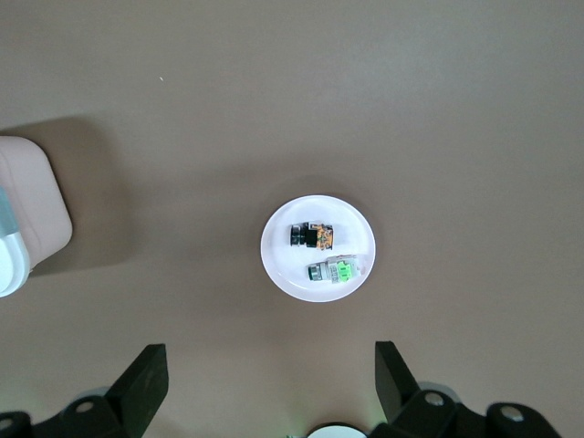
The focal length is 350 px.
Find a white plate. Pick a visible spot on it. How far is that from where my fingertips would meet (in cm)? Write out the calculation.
Where the fingertips would meet: at (270, 349), depth ≈ 16.4 cm
White plate: at (285, 260), depth ≈ 59.0 cm
Forward = object depth - fingertip depth = 59.0 - 16.4 = 42.6 cm
Right of the fingertips ≈ -0.4 cm
Down from the fingertips ≈ 0.7 cm
Straight-line distance = sqrt(forward^2 + right^2 + down^2) = sqrt(42.6^2 + (-0.4)^2 + 0.7^2) = 42.6 cm
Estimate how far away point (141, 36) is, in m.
0.515
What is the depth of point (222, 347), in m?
0.662
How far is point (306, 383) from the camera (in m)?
0.669
